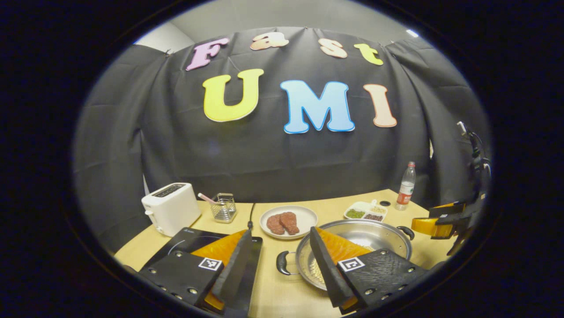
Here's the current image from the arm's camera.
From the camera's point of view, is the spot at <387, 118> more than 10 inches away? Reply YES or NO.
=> YES
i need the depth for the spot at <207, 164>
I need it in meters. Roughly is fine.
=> 0.67 meters
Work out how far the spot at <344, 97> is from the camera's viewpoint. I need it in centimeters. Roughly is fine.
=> 63 centimeters
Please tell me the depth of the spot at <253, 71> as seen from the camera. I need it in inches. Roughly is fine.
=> 24 inches
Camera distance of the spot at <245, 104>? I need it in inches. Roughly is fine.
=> 25 inches
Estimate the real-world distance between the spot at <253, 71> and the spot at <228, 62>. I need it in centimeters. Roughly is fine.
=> 21 centimeters
